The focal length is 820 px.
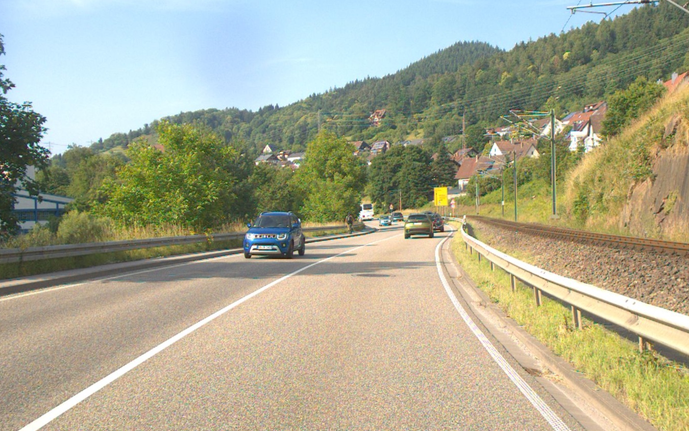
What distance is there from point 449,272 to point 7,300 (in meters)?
10.6

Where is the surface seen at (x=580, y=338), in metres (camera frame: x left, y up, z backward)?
(-2.59, -1.29, -8.96)

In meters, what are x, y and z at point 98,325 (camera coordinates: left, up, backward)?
(3.16, -1.35, -10.72)

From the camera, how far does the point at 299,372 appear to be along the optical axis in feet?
25.8

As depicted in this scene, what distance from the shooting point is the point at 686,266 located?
11948 millimetres

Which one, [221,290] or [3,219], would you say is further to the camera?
[3,219]

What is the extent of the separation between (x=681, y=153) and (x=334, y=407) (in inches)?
995

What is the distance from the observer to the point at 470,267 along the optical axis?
2035 cm

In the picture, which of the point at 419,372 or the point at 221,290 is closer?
the point at 419,372

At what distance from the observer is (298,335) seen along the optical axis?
33.0 ft

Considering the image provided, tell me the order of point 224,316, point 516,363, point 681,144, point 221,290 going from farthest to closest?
1. point 681,144
2. point 221,290
3. point 224,316
4. point 516,363

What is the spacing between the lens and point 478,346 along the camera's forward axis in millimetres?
9420

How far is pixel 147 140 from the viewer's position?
129 feet

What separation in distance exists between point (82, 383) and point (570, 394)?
4.21 meters

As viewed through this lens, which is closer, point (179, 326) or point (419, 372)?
point (419, 372)

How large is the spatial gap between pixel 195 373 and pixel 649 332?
422cm

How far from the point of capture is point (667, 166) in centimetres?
2958

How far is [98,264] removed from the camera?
856 inches

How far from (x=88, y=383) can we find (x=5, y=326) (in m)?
3.96

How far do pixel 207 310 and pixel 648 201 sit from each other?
23.0 metres

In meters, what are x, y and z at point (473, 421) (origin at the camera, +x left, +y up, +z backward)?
(-0.95, -1.44, -6.02)

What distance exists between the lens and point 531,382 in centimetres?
741

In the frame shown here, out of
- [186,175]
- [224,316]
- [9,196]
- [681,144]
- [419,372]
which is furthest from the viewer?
[186,175]
